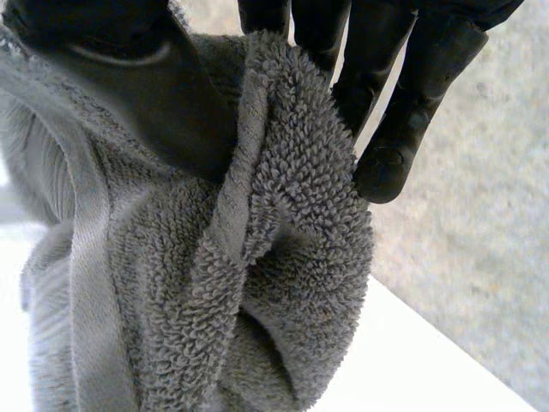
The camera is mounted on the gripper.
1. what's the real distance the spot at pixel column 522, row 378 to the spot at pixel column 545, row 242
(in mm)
241mm.
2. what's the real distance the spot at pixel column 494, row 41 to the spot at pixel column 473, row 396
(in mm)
582mm.
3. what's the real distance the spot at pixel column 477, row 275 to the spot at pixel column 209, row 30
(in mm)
825mm.
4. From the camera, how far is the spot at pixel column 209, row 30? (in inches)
34.1in.
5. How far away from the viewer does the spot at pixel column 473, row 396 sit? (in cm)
53.0cm.
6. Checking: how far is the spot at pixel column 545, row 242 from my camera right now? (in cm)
54.9cm.
